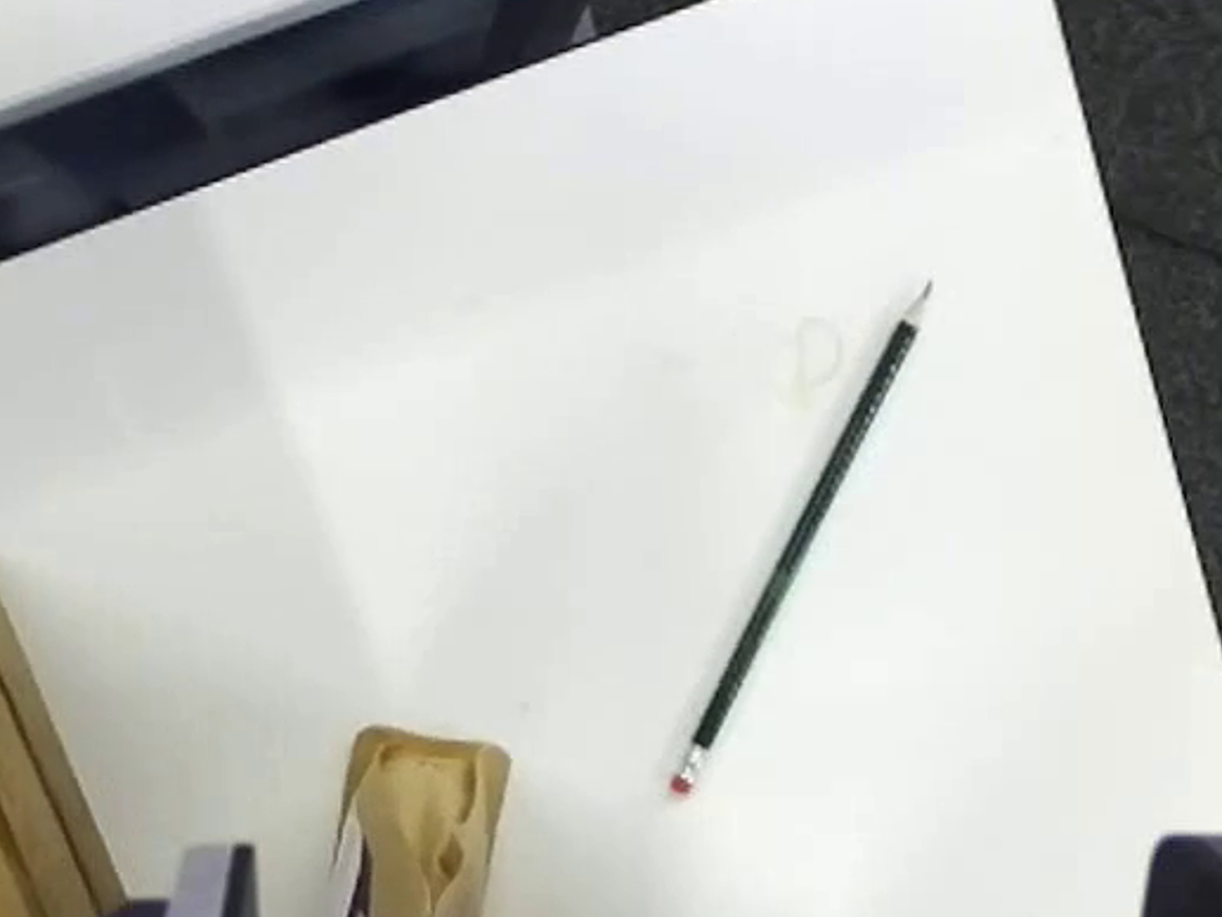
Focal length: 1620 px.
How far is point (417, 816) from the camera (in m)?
0.493
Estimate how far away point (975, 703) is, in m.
0.557
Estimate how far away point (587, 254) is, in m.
0.534
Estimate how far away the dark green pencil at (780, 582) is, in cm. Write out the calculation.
Real size ≈ 18.9 cm
Edge pixels: (676, 793), (927, 285)
Size in the image = sqrt((927 - 676)^2 + (793 - 285)^2) = 567 px
Depth = focal length * real size / size in the image = 1620 * 18.9 / 567 = 54.0 cm
